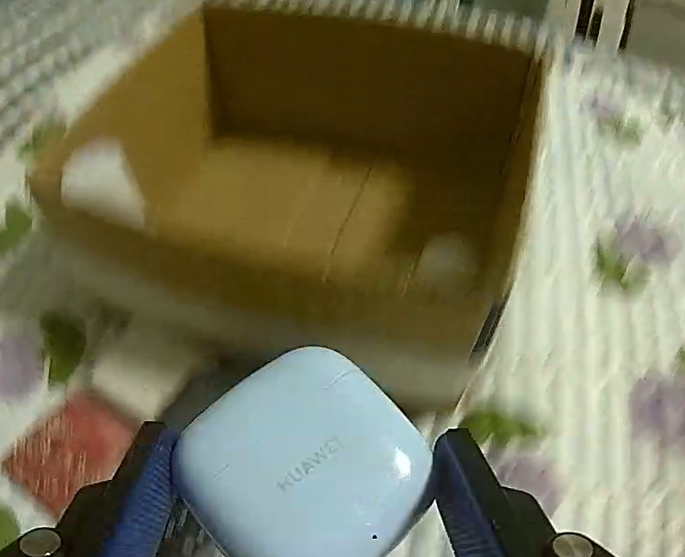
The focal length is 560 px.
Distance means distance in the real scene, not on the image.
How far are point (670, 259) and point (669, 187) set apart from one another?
78 millimetres

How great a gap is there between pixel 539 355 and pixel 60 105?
39.9 cm

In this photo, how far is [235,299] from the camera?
232 mm

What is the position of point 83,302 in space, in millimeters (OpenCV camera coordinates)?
(-158, 14, 316)

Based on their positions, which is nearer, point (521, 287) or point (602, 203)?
point (521, 287)

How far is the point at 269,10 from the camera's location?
12.77 inches

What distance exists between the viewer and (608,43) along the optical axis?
5.026 ft

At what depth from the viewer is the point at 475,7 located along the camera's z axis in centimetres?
197.3

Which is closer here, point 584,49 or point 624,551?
point 624,551

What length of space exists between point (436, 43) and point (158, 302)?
216mm

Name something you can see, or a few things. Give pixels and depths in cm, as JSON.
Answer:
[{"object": "light blue earbud case", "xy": [308, 490], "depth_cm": 10.5}, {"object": "red patterned case", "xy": [63, 449], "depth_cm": 24.7}, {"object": "white block", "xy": [141, 376], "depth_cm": 26.9}]

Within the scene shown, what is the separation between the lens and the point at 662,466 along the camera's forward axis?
231mm

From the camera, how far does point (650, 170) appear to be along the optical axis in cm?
37.6

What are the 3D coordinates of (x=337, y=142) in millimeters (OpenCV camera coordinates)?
(-3, -97, 393)

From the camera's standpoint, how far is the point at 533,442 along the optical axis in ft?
0.830

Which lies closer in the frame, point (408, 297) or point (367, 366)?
point (408, 297)

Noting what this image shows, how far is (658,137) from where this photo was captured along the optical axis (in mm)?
408

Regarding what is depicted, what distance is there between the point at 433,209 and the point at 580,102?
7.87 inches
